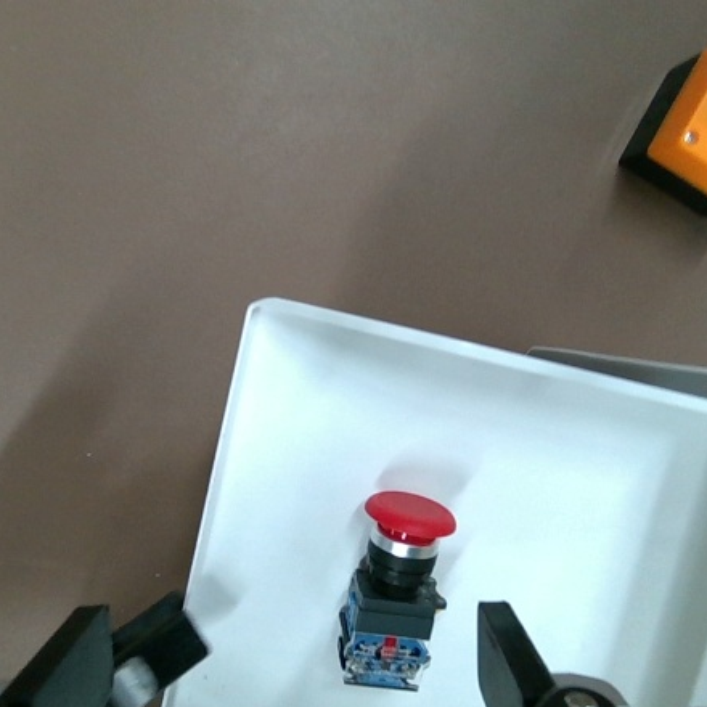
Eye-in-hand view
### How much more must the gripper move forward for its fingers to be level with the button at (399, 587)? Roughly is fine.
Estimated 9 cm.

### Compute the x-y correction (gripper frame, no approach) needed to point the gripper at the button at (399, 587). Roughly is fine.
It's 4 cm right and 3 cm down.

